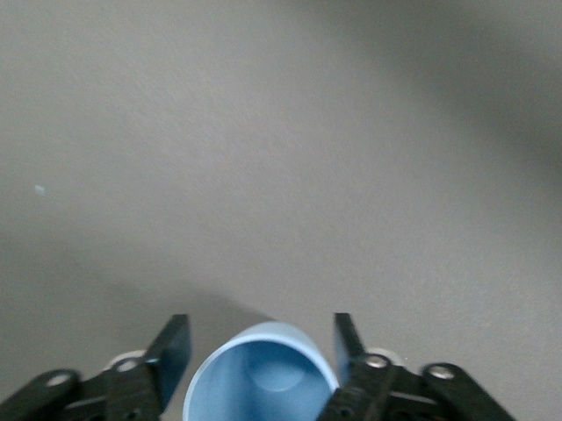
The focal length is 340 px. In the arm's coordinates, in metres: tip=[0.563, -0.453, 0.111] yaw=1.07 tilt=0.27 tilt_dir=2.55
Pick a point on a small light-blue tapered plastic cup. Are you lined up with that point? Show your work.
Small light-blue tapered plastic cup: pixel (261, 382)
Going straight down, the gripper lands at: (268, 315)
Gap right in the image ≈ -0.006 m
Gap up in the image ≈ -0.050 m
Image right, in the arm's axes = (cos(yaw), sin(yaw)) = (cos(1.07), sin(1.07)) = (0.480, 0.877)
Image up, in the arm's axes = (-sin(yaw), cos(yaw)) = (-0.877, 0.480)
Move = gap right · image right + gap up · image up = -0.006 · (0.480, 0.877) + (-0.050) · (-0.877, 0.480) = (0.041, -0.029) m
Target = tip + move = (0.563, -0.453) + (0.041, -0.029) = (0.604, -0.482) m
Distance to move = √(0.041² + (-0.029)²) = 0.050 m
Lined up (within 0.02 m)? 0.050 ≥ 0.02, so no
